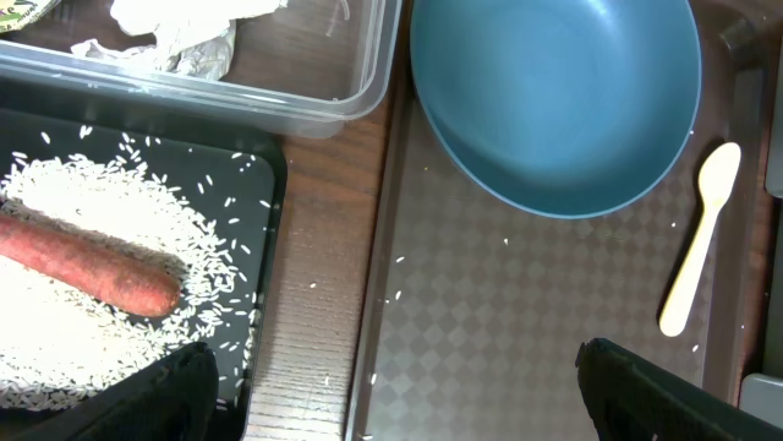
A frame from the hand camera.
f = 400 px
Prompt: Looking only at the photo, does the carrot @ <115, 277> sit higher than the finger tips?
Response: Yes

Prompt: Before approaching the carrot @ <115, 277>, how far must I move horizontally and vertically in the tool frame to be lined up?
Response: Left: 15cm, down: 5cm

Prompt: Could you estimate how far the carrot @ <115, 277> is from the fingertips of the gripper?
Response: 19cm

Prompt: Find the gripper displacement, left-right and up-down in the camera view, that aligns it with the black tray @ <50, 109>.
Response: Left: 20cm, up: 3cm

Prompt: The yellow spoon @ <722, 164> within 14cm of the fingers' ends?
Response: No

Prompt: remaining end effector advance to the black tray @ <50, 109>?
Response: 16cm

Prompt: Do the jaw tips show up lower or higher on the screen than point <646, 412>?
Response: Higher

